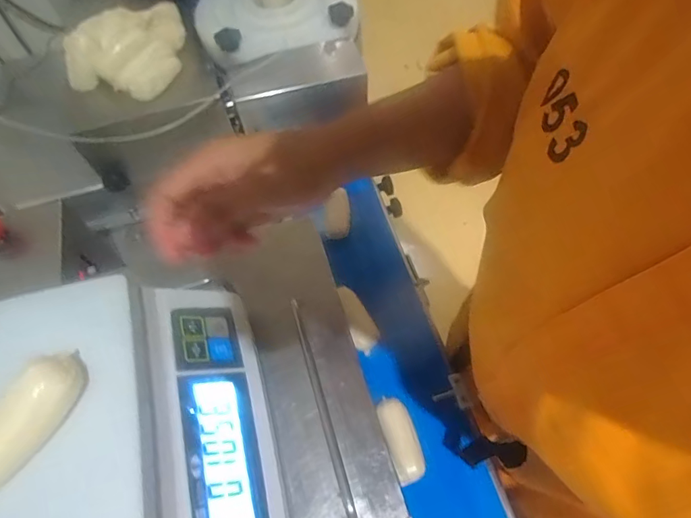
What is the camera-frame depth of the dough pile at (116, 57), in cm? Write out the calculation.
Edges: (62, 41), (185, 41)
Actual size across the view: about 18.5 cm
Size in pixels = 185 - 62 = 123 px
Focal length: about 450 px
Depth = focal length * actual size / size in pixels = 450 * 18.5 / 123 = 67.7 cm
